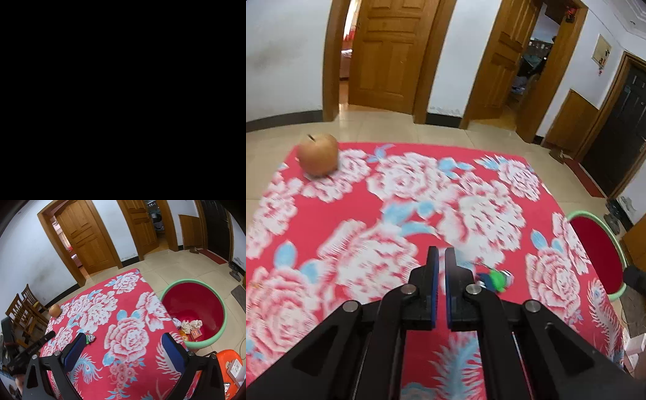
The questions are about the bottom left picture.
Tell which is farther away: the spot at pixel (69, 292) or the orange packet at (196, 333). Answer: spot at pixel (69, 292)
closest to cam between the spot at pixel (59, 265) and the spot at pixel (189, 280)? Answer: spot at pixel (189, 280)
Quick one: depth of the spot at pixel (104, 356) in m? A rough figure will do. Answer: 0.20
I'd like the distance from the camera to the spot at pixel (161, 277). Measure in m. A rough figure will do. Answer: 1.17
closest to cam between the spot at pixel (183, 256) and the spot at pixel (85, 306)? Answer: spot at pixel (85, 306)
